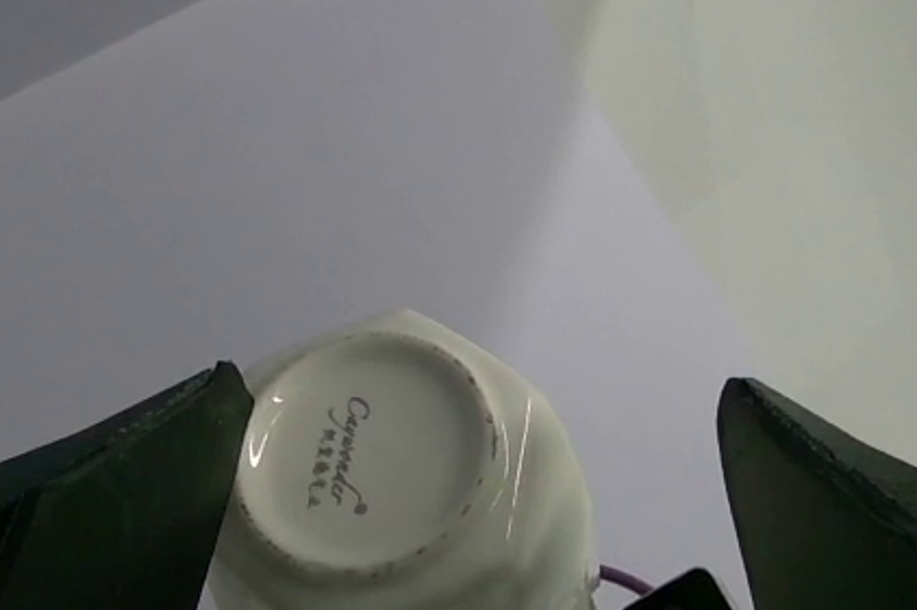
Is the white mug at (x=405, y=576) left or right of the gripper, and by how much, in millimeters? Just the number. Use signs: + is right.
-10
